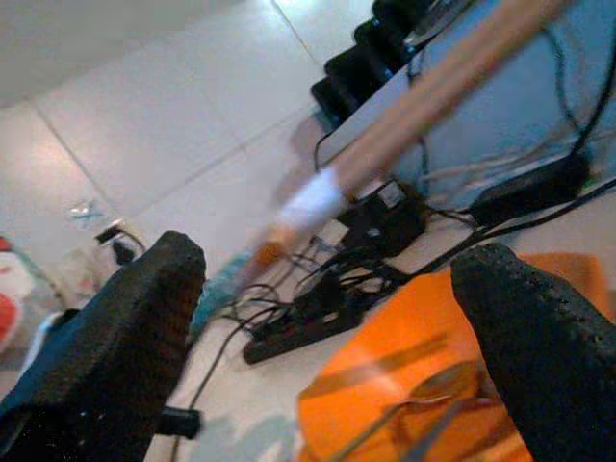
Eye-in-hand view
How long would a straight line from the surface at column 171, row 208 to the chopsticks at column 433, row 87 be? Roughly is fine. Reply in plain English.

About 732 mm.

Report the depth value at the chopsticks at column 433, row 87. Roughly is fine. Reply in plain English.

Roughly 98 mm.

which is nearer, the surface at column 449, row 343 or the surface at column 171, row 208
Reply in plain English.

Pretty sure it's the surface at column 449, row 343.

